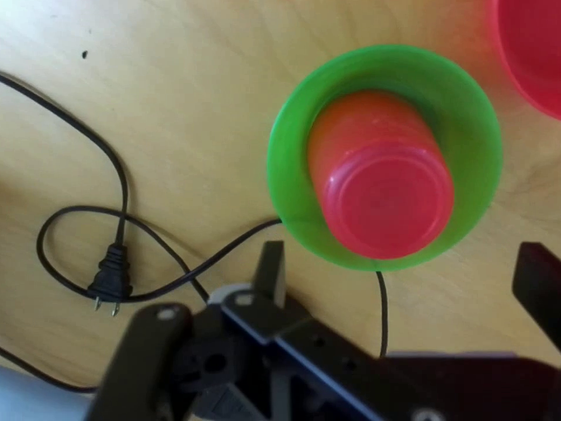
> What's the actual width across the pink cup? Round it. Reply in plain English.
Around 6 centimeters, I'd say.
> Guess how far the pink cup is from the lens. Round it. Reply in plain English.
That's 18 centimeters.
